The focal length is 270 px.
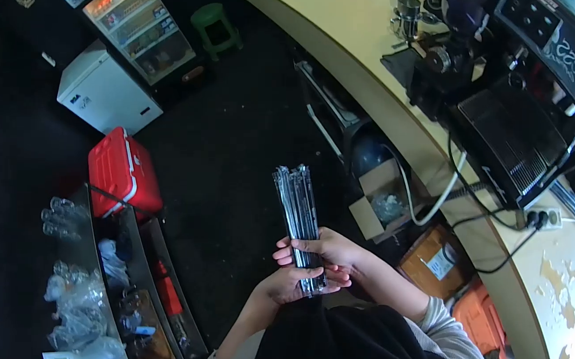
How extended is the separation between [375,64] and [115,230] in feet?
5.048

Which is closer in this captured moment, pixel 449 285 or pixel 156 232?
pixel 449 285

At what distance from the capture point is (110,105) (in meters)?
1.784

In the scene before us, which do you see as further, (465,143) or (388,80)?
(388,80)

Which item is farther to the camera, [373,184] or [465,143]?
[373,184]

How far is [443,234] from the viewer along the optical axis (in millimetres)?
1059

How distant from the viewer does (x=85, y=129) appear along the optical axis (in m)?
2.141

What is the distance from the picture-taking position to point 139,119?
81.75 inches

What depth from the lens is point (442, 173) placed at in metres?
0.644

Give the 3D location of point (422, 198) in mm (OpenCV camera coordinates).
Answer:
(582, 71, 1071)

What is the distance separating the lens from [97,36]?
4.730ft

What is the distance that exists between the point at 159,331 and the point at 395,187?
1.397 metres

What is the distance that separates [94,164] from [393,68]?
188.8cm

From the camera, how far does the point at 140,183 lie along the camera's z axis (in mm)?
1558

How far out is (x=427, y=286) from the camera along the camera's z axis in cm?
101.2

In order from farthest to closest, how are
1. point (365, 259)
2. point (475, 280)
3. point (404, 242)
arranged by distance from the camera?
point (404, 242) > point (475, 280) > point (365, 259)

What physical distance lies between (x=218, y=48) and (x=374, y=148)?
177.5 centimetres

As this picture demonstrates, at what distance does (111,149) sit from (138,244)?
0.730 metres

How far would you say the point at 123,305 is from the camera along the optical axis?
1.050 m

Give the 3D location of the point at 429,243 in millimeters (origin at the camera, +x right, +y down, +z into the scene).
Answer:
(634, 271, 1069)

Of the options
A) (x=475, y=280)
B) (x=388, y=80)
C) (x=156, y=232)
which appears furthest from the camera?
(x=156, y=232)

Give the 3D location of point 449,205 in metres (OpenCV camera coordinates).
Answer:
(0.455, 0.063, 0.664)

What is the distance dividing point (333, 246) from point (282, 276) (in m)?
0.101
